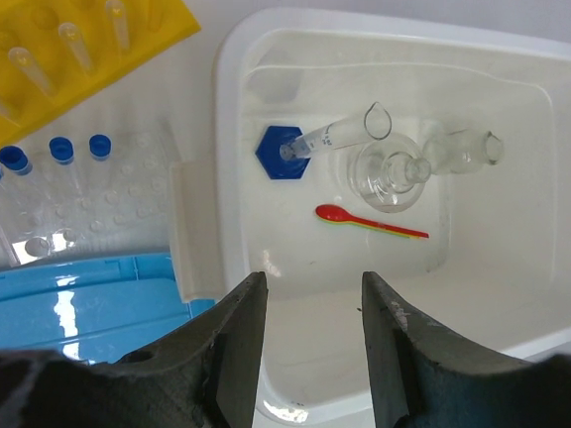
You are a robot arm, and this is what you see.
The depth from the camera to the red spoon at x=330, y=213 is 41 cm.
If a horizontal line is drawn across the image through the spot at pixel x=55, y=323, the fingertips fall above it.
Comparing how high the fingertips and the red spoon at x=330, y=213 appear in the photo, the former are lower.
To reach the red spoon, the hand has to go right.
